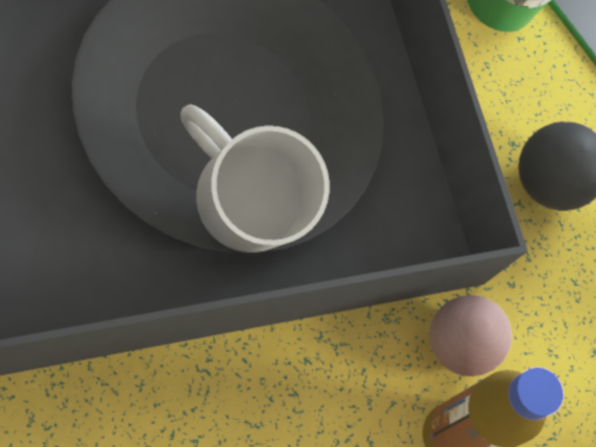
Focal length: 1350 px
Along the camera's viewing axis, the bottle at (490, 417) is 33.5 inches out.
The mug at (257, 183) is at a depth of 36.4 inches.
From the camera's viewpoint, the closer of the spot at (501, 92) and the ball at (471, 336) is the ball at (471, 336).
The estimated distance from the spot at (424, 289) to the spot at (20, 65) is 12.8 inches.
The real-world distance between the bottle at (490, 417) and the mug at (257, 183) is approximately 8.8 inches.
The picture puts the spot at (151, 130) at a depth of 37.7 inches.
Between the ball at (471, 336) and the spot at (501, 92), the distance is 9.1 inches.
